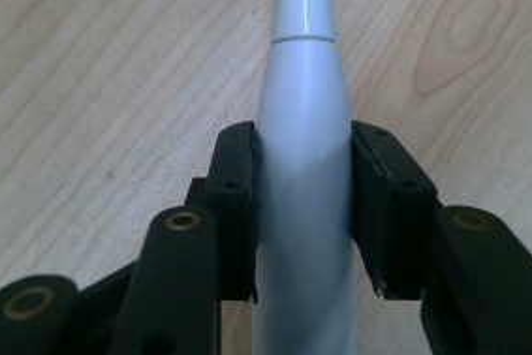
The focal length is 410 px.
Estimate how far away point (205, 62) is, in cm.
13.3
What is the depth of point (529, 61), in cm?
13.4
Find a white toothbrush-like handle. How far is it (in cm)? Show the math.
Position in the image: (303, 141)
Edges: (258, 133), (350, 133)
Size in pixels = 350 - 258 = 92 px
Actual size ≈ 2.1 cm
Distance from the camera = focal length * actual size / size in pixels = 410 * 2.1 / 92 = 9.4 cm
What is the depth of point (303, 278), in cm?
8.9
